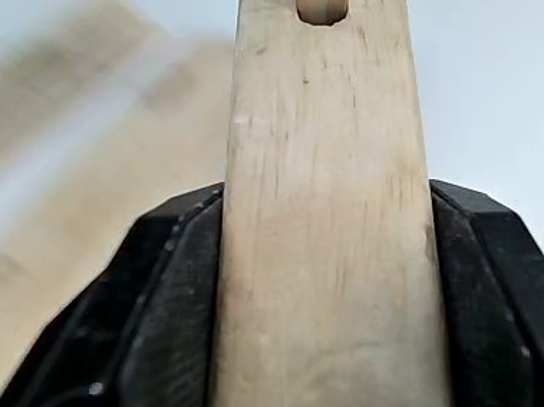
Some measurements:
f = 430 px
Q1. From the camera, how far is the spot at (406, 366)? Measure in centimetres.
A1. approximately 7.1 centimetres

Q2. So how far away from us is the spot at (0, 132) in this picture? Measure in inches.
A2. approximately 11.7 inches

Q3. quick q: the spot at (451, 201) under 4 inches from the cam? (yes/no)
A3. yes

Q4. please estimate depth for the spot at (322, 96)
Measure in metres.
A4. approximately 0.094 metres

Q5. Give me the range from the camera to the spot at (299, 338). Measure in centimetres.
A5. approximately 7.6 centimetres

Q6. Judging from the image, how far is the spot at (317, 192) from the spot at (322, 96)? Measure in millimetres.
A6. approximately 23 millimetres

